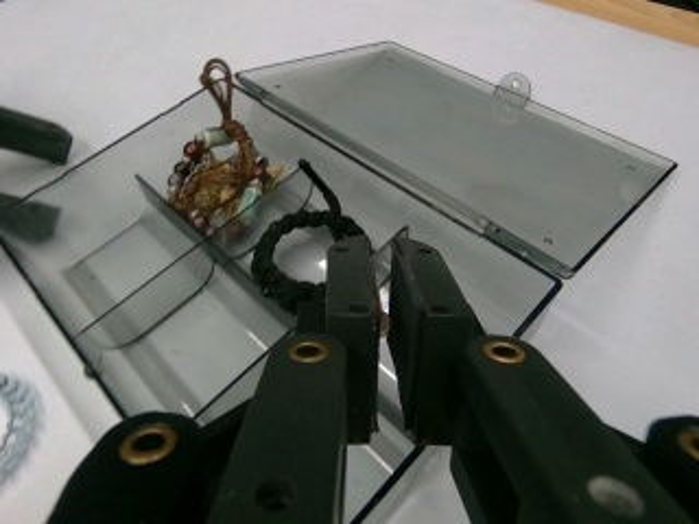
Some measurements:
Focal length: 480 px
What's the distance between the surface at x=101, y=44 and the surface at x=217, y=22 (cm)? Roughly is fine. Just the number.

9

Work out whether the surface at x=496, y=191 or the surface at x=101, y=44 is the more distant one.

surface at x=101, y=44

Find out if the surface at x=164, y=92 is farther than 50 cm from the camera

no

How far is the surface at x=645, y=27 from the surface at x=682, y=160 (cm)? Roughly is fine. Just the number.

16

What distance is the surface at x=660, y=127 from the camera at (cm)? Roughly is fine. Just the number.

25

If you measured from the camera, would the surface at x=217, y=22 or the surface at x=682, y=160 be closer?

surface at x=682, y=160

